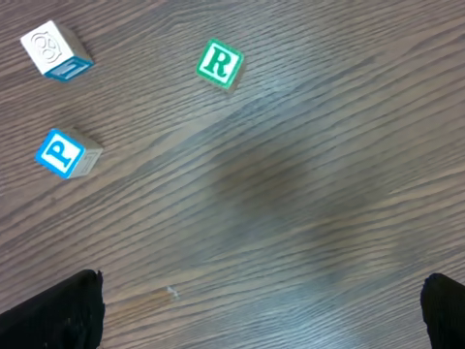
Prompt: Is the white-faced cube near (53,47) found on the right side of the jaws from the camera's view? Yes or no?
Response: no

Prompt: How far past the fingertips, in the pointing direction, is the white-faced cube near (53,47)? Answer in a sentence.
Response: The remaining forward travel before the fingers are even with the white-faced cube near (53,47) is 17.7 centimeters.

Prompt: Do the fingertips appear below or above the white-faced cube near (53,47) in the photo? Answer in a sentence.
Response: The fingertips appear below the white-faced cube near (53,47) in the photo.

